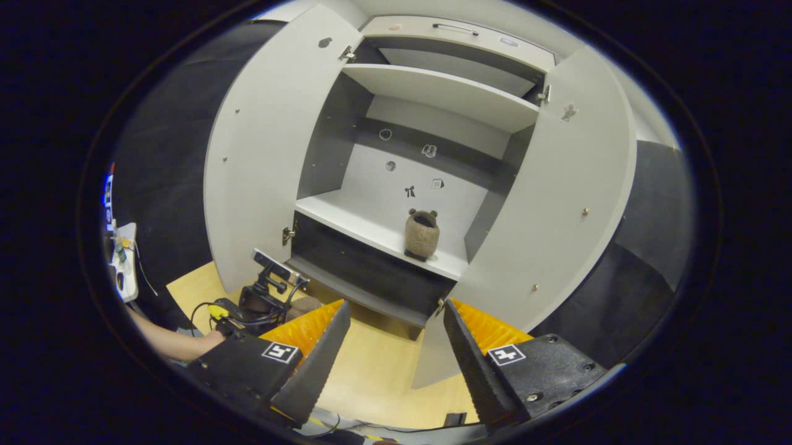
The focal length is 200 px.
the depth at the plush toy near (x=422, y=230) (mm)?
about 402 mm
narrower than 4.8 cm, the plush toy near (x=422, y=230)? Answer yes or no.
no
